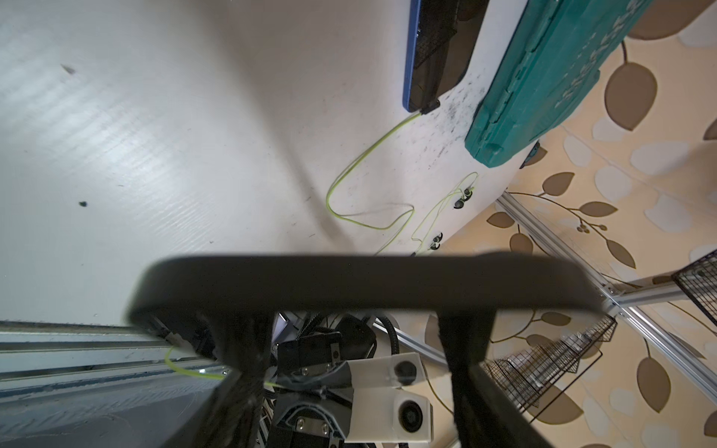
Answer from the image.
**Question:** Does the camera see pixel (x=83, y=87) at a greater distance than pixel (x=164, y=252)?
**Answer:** No

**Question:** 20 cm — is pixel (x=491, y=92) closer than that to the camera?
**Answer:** No

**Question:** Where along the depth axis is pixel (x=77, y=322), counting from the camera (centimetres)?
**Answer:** 17.4 cm

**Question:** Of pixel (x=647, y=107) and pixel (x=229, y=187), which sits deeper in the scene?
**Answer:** Pixel (x=647, y=107)

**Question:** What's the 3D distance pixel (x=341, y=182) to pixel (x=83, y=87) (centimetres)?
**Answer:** 17.6 cm

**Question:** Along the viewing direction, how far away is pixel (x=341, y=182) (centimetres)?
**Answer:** 24.7 cm

